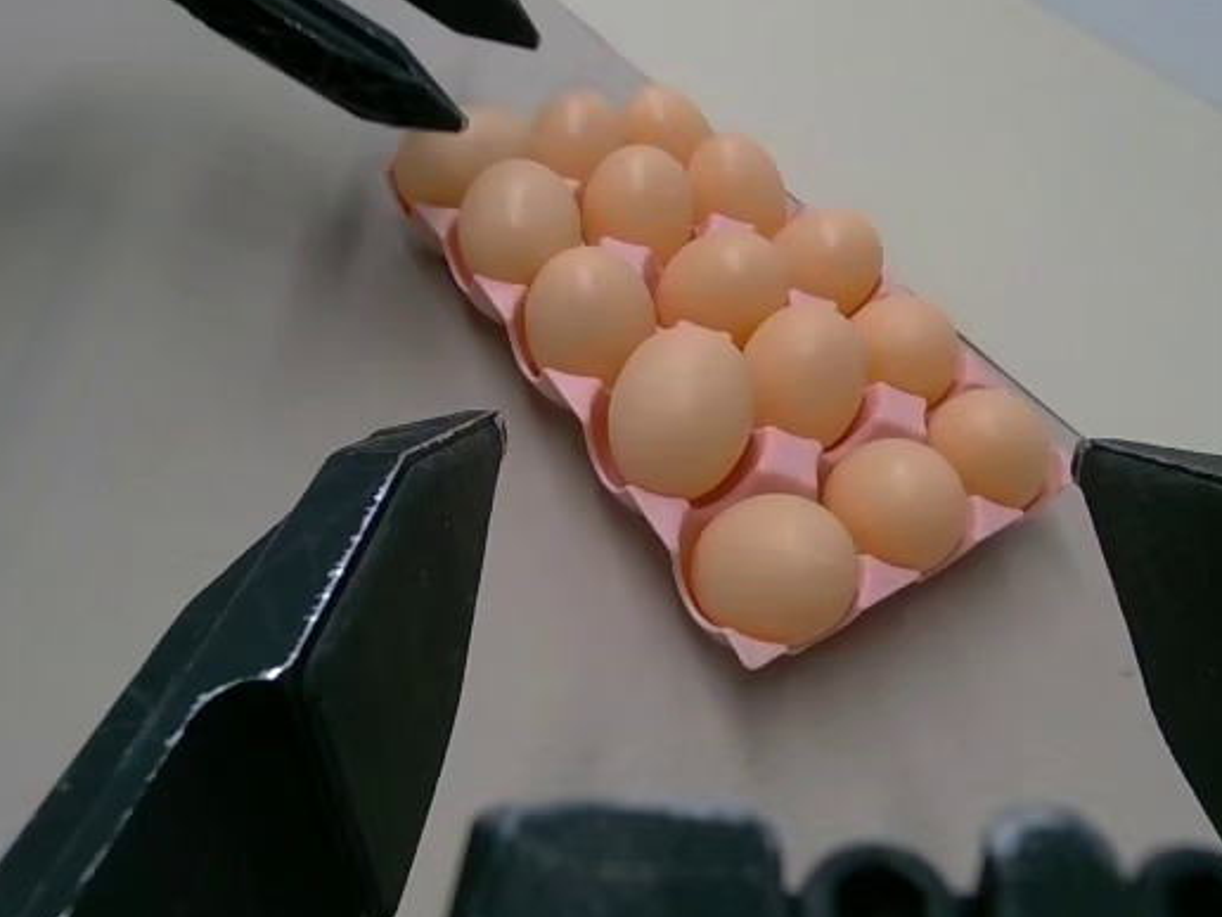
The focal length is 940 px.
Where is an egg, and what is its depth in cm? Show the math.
Position in the image: (773, 562)
Endpoints: (695, 548), (857, 586)
Span in pixels = √((857 - 695)² + (586 - 548)²) = 166 px
True span ≈ 4.4 cm
Distance from the camera = focal length × true span / span in pixels = 940 × 4.4 / 166 = 24.9 cm
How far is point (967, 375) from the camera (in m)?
0.32
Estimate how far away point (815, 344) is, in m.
0.28
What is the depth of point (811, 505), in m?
0.25
